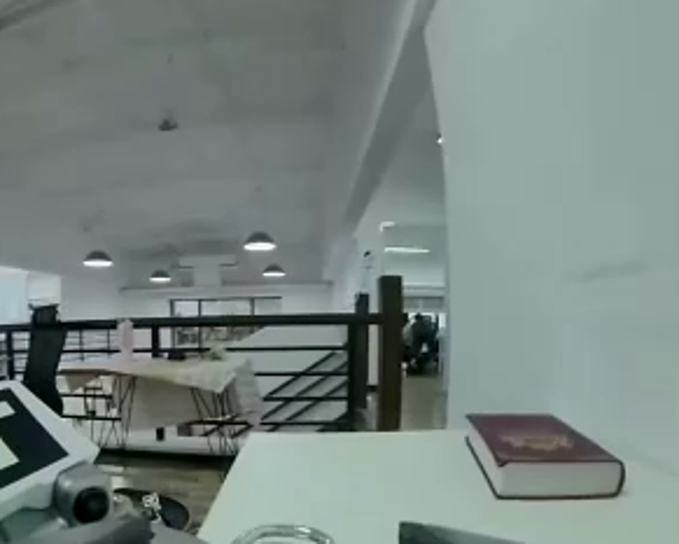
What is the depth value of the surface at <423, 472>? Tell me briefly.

43 centimetres.

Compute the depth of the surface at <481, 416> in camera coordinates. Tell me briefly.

About 54 centimetres.

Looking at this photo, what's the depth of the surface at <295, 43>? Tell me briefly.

It's about 330 centimetres away.

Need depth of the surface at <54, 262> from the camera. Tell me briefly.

Close to 448 centimetres.

